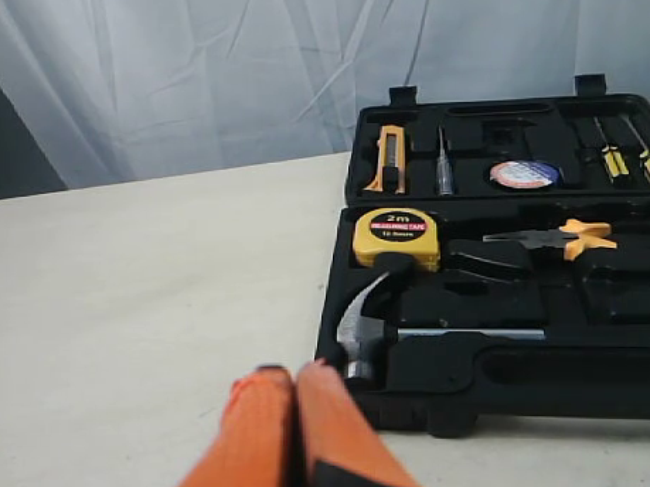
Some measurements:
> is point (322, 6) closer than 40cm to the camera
No
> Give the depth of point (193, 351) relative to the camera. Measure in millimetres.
460mm
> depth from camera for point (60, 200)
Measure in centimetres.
67.6cm
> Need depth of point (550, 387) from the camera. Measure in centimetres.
36.7cm
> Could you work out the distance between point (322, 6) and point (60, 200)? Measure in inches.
12.7in
